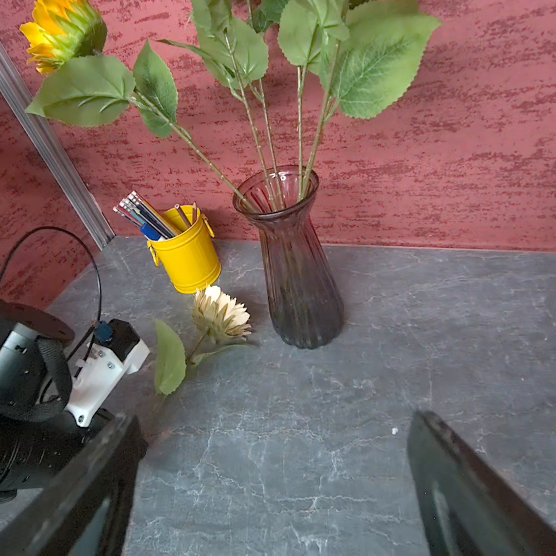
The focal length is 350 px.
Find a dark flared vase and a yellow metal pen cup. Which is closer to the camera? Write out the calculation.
Dark flared vase: at (305, 301), depth ≈ 43.2 cm
Yellow metal pen cup: at (186, 253), depth ≈ 57.9 cm
Depths: 43.2 < 57.9
Closer to the camera: dark flared vase
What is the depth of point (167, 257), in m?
0.579
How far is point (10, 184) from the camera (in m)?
0.694
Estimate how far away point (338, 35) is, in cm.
24.8
